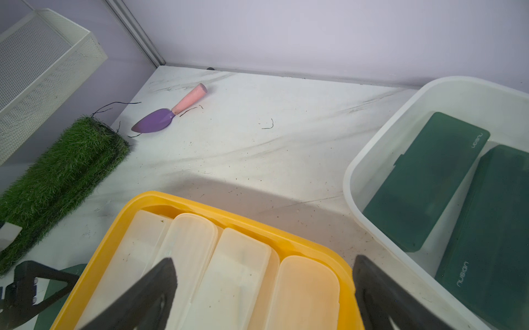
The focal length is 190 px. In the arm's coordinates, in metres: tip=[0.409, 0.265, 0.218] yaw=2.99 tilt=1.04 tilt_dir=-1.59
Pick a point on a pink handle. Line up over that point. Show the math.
Pink handle: at (199, 91)
Going straight down, the gripper lands at: (292, 278)
Offset right in the image ≈ -0.191 m
Offset up in the image ≈ 0.362 m
Image right, in the arm's axes = (cos(yaw), sin(yaw)) = (cos(2.99), sin(2.99)) = (-0.989, 0.151)
Image up, in the arm's axes = (-sin(yaw), cos(yaw)) = (-0.151, -0.989)
Move = offset right × image right + offset up × image up = -0.191 × (-0.989, 0.151) + 0.362 × (-0.151, -0.989) = (0.134, -0.387) m
Goal = tip + move = (0.409, 0.265) + (0.134, -0.387) = (0.543, -0.122) m
Length of the move = √(0.134² + (-0.387)²) = 0.410 m
Lined up to begin with (within 0.02 m)? 0.410 ≥ 0.02, so no
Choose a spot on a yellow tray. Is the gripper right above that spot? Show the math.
Yellow tray: at (164, 204)
Going straight down, the gripper lands at: (292, 278)
Offset right in the image ≈ -0.191 m
Offset up in the image ≈ 0.094 m
Image right, in the arm's axes = (cos(yaw), sin(yaw)) = (cos(2.99), sin(2.99)) = (-0.989, 0.151)
Image up, in the arm's axes = (-sin(yaw), cos(yaw)) = (-0.151, -0.989)
Move = offset right × image right + offset up × image up = -0.191 × (-0.989, 0.151) + 0.094 × (-0.151, -0.989) = (0.175, -0.122) m
Goal = tip + move = (0.409, 0.265) + (0.175, -0.122) = (0.584, 0.143) m
Length of the move = √(0.175² + (-0.122)²) = 0.213 m
Lined up (within 0.02 m)? 0.213 ≥ 0.02, so no
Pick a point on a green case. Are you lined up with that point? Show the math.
Green case: at (405, 209)
Going straight down, the gripper lands at: (292, 278)
Offset right in the image ≈ 0.150 m
Offset up in the image ≈ 0.071 m
Image right, in the arm's axes = (cos(yaw), sin(yaw)) = (cos(2.99), sin(2.99)) = (-0.989, 0.151)
Image up, in the arm's axes = (-sin(yaw), cos(yaw)) = (-0.151, -0.989)
Move = offset right × image right + offset up × image up = 0.150 × (-0.989, 0.151) + 0.071 × (-0.151, -0.989) = (-0.159, -0.048) m
Goal = tip + move = (0.409, 0.265) + (-0.159, -0.048) = (0.250, 0.217) m
Length of the move = √((-0.159)² + (-0.048)²) = 0.166 m
Lined up (within 0.02 m)? 0.166 ≥ 0.02, so no
